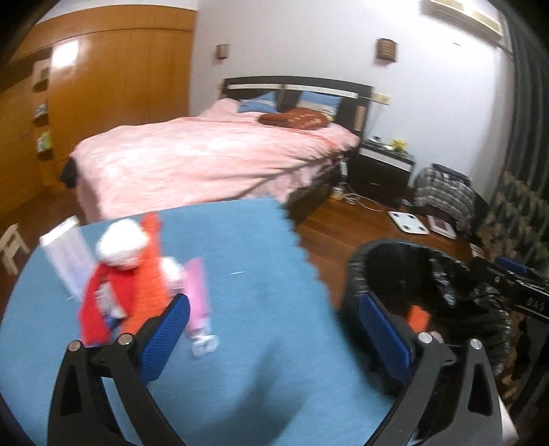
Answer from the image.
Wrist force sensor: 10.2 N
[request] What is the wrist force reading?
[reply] The wrist force reading is 10.2 N.
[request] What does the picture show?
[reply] A robot's two black arms reach over a blue table with a pile of crumpled items and a black bin beside it, in a bedroom.
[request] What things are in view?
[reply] Bed, pillows, nightstand, table, crumpled items, black bin, robot arms, curtain
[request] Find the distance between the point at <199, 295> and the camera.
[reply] 210mm
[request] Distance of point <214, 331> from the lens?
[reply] 207mm
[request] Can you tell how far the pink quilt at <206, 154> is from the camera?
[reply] 672mm
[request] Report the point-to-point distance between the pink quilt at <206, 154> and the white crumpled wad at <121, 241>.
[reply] 585mm
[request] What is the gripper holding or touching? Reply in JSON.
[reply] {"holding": null, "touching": null}
